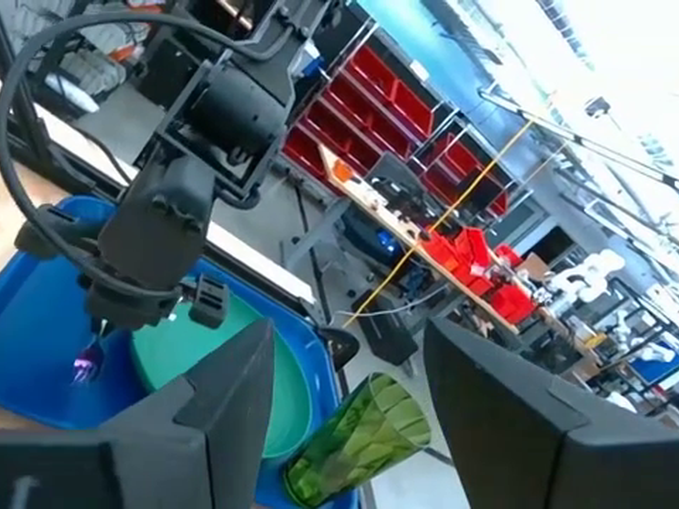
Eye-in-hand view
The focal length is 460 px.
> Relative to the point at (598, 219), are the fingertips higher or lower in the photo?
In the photo, the fingertips appear lower than the point at (598, 219).
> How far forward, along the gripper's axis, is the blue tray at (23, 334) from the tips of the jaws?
25.7 centimetres forward.
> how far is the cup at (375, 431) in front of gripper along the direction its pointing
25.7 centimetres along the approach axis.
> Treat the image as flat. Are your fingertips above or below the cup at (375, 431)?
The fingertips appear above the cup at (375, 431) in the image.
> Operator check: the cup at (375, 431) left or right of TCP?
That's right.
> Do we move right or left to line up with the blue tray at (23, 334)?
It's left for the blue tray at (23, 334).
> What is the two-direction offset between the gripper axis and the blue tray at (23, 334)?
You'd move 25.9 centimetres left and 14.9 centimetres down.
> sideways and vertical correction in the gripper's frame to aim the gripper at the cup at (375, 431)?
The gripper should go 5.9 centimetres right and 25.5 centimetres down.
